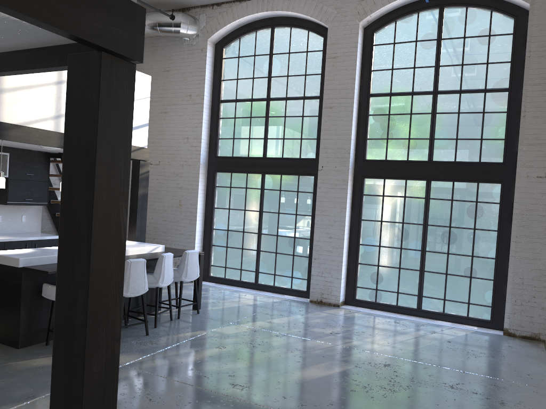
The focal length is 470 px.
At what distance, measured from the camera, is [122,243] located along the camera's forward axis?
1.68 m

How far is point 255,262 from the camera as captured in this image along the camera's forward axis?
29.6 ft

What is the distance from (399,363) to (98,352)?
14.2ft

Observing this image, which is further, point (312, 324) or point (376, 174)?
point (376, 174)

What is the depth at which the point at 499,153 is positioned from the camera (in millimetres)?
7134

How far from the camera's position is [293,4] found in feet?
27.3

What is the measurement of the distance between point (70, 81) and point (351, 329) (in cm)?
566

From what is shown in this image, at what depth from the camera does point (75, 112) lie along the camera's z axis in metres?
1.58

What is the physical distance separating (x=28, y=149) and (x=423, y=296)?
682 cm

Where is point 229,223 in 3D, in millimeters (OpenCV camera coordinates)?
(-865, 228, 9293)

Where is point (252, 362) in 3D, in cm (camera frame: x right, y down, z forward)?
(-22, 160, 501)

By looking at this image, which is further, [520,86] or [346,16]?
[346,16]

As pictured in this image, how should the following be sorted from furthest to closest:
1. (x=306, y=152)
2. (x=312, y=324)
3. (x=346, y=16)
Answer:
(x=306, y=152)
(x=346, y=16)
(x=312, y=324)

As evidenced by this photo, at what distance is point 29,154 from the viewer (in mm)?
7690

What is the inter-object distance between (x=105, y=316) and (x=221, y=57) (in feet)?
27.6

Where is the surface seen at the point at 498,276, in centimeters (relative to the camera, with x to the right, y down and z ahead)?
(338, 97, 708)

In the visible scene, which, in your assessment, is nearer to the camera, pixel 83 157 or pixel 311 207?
pixel 83 157

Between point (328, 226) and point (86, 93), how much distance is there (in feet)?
21.9

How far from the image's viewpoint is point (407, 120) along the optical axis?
7749 millimetres

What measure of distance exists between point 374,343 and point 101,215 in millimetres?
5067

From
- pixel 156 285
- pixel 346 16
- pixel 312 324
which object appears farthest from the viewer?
pixel 346 16

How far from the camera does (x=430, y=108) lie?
7.59 metres

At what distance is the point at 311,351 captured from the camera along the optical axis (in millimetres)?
5492
